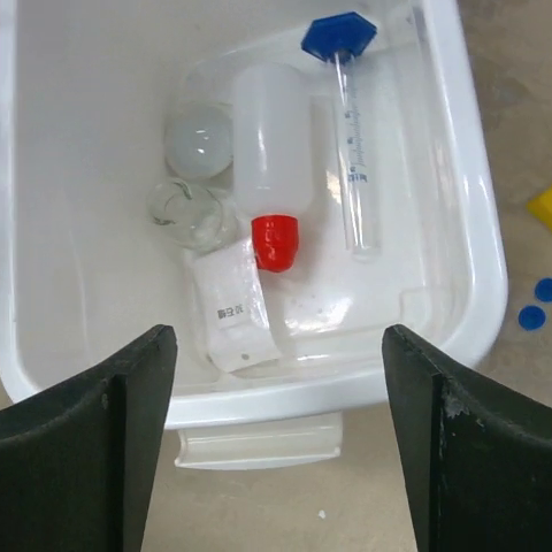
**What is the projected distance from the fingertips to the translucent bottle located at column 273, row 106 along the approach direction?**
Estimated 25 cm.

